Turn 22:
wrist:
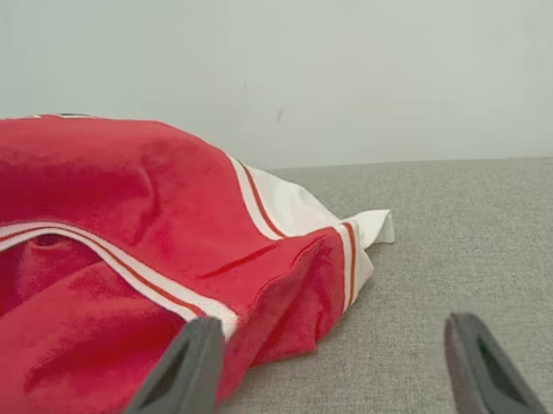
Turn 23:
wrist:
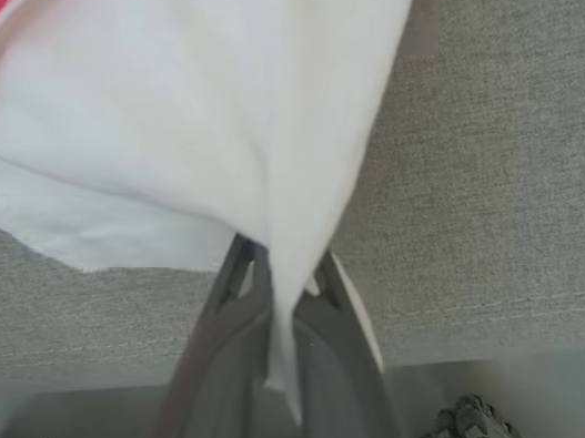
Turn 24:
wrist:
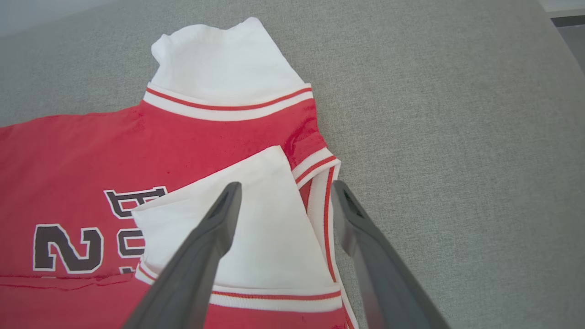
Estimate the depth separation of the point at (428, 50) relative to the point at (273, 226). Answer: 4.3 cm
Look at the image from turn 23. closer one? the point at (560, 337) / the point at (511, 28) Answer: The point at (511, 28)
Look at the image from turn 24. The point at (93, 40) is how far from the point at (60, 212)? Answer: 21.0 cm
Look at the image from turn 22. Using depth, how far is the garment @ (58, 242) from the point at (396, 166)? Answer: 28.4 cm
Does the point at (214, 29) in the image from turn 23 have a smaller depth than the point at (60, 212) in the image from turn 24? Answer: Yes
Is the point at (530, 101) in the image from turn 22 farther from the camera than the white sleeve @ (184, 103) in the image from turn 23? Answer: Yes
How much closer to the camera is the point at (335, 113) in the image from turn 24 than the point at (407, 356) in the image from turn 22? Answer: 3.5 cm
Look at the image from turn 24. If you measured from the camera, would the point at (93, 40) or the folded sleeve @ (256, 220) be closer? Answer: The folded sleeve @ (256, 220)
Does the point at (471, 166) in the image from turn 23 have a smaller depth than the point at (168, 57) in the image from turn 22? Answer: Yes
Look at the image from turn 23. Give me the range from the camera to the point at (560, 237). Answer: 15.9 cm
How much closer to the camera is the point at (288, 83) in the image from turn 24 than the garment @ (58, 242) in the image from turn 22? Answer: 3.8 cm
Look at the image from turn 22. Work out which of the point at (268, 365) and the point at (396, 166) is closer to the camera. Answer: The point at (268, 365)
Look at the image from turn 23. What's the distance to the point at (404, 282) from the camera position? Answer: 17.1 cm
